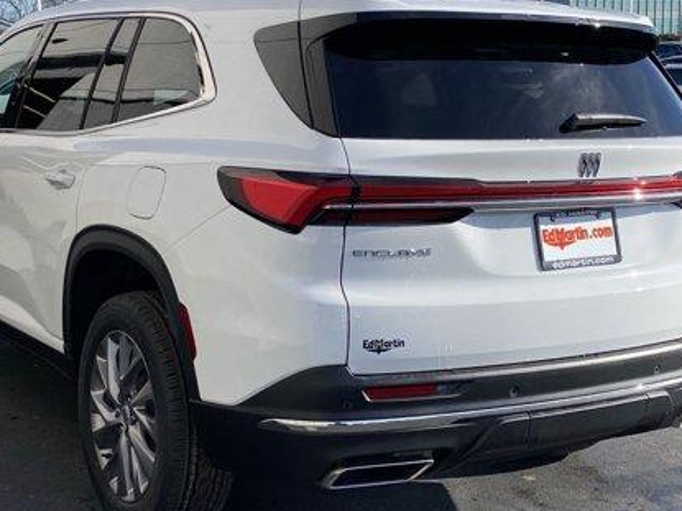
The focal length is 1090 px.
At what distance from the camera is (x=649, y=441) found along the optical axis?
490 centimetres

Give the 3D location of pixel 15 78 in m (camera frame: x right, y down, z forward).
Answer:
(-1.47, -0.80, 4.85)

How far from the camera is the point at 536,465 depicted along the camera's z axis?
174 inches

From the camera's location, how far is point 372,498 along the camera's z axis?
422cm

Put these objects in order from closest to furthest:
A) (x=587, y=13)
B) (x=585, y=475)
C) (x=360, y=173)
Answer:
(x=360, y=173) < (x=587, y=13) < (x=585, y=475)

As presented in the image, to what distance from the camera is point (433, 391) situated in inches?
123

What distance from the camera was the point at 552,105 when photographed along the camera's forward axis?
343 cm

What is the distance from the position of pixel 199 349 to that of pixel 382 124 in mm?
865

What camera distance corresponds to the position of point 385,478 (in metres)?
3.19

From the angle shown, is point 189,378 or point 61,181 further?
point 61,181

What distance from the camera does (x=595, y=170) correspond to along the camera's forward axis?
336 centimetres

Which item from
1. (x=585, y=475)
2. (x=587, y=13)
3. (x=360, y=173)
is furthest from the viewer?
(x=585, y=475)

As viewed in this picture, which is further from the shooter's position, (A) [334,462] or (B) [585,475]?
(B) [585,475]

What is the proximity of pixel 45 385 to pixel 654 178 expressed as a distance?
335 cm

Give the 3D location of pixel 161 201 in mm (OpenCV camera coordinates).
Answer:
(-570, -173, 3446)

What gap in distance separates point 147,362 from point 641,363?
5.18 feet

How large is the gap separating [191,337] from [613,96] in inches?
62.9

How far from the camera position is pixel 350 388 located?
9.93ft

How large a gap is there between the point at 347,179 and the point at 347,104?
0.89ft

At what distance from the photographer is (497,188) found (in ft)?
10.3

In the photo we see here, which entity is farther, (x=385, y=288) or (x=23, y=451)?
(x=23, y=451)

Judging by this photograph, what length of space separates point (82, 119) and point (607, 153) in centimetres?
198

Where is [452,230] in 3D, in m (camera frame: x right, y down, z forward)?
(0.32, -0.07, 3.12)
